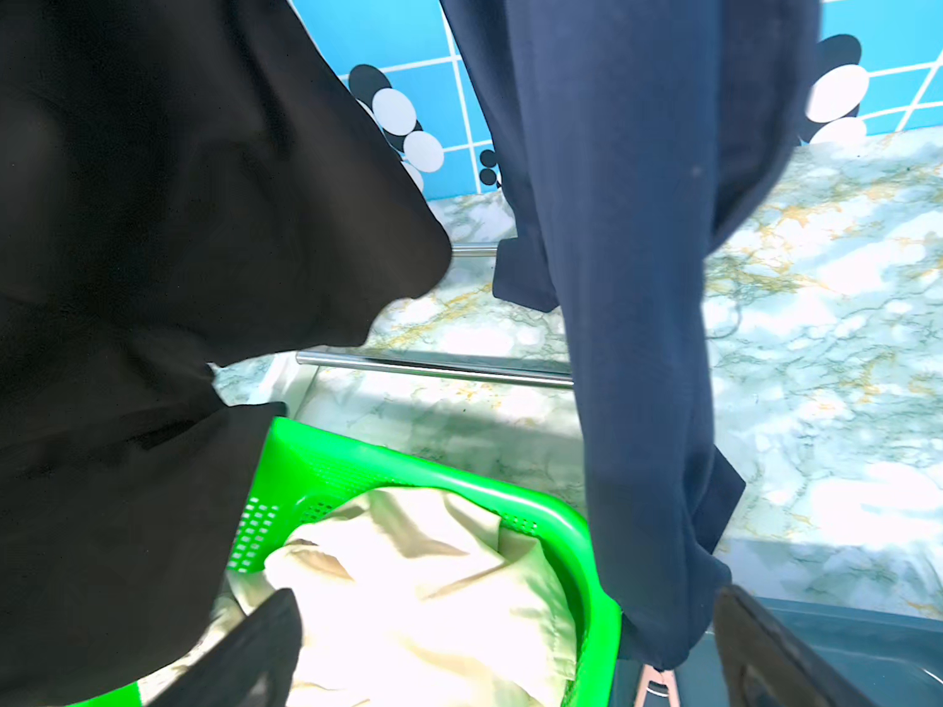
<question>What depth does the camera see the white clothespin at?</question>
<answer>29.0cm</answer>
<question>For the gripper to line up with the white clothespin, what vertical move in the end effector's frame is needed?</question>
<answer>Down: 22.2cm</answer>
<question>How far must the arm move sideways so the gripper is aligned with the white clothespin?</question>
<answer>Right: 11.9cm</answer>
